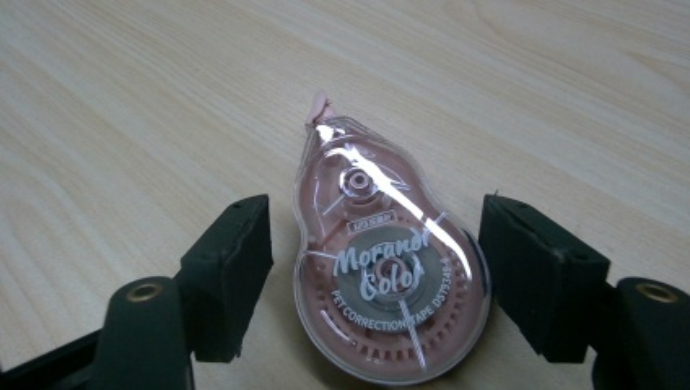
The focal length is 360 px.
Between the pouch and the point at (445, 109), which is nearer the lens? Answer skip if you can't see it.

skip

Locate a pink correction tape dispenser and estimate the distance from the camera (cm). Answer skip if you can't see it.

(388, 285), 8 cm

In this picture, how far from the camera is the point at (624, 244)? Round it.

11 cm

